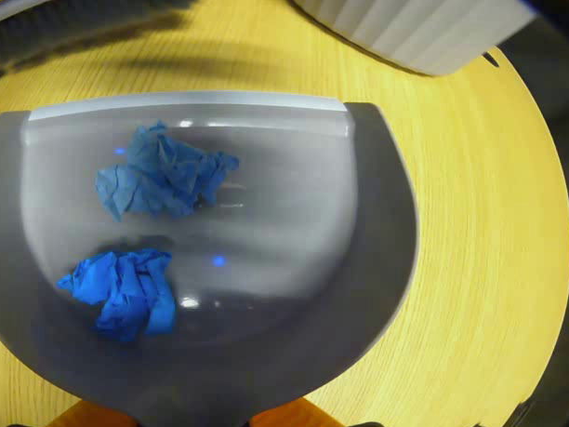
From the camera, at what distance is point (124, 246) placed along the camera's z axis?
118 millimetres

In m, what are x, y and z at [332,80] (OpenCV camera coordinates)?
(0.038, -0.097, 0.178)

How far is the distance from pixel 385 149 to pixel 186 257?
116 mm

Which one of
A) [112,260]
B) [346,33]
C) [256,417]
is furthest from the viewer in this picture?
[346,33]

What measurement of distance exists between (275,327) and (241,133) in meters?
0.106

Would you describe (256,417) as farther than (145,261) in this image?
No

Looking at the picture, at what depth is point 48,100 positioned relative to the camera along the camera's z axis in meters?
0.122

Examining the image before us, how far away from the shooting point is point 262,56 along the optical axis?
16.9 cm

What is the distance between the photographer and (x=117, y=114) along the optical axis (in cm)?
12.2

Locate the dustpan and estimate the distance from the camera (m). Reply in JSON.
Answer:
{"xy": [298, 267], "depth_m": 0.140}

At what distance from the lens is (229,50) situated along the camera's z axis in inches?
6.44

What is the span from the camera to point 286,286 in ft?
0.449

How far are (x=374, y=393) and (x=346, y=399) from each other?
0.019m

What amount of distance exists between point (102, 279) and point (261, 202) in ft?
0.275

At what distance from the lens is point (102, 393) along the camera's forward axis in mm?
75

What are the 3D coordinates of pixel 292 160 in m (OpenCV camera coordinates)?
(0.005, -0.030, 0.147)

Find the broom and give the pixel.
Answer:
[75,6]

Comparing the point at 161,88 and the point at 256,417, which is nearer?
the point at 256,417

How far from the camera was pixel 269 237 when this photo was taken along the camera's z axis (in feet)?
0.451
